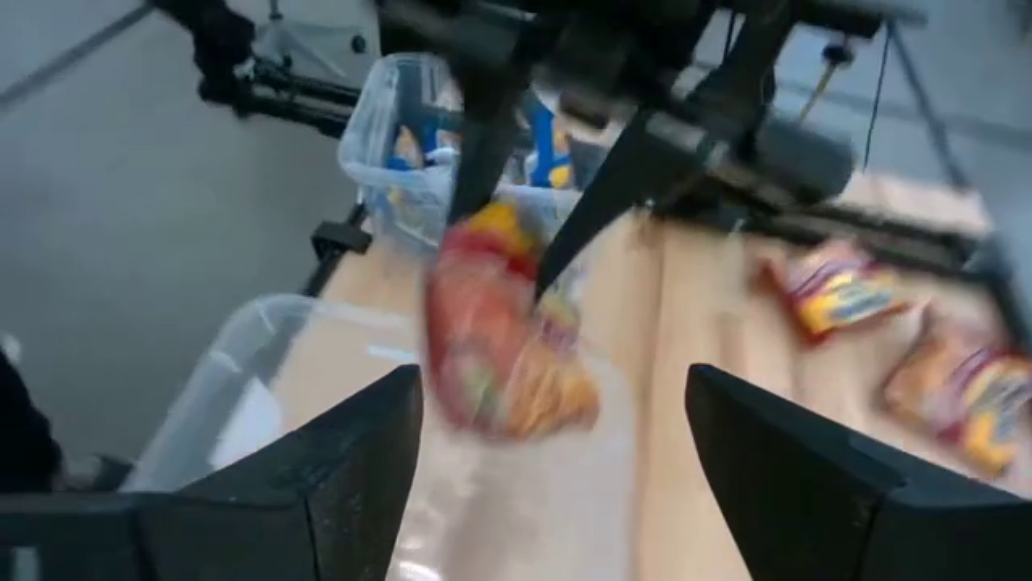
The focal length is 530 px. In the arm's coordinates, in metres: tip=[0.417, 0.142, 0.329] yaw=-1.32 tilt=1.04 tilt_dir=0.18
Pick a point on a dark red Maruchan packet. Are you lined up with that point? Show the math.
Dark red Maruchan packet: at (513, 389)
Going straight down, the gripper lands: below the image
Error right in the image ~ -0.003 m
Error up in the image ~ 0.031 m
Image right, in the arm's axes = (cos(yaw), sin(yaw)) = (cos(-1.32), sin(-1.32)) = (0.248, -0.969)
Image up, in the arm's axes = (-sin(yaw), cos(yaw)) = (0.969, 0.248)
Move = error right * image right + error up * image up = -0.003 * (0.248, -0.969) + 0.031 * (0.969, 0.248) = (0.029, 0.011) m
New position = tip + move = (0.417, 0.142) + (0.029, 0.011) = (0.446, 0.153) m
Length of the move = sqrt(0.029**2 + 0.011**2) = 0.031 m
Lined up (within 0.02 m)? 0.031 >= 0.02, so no
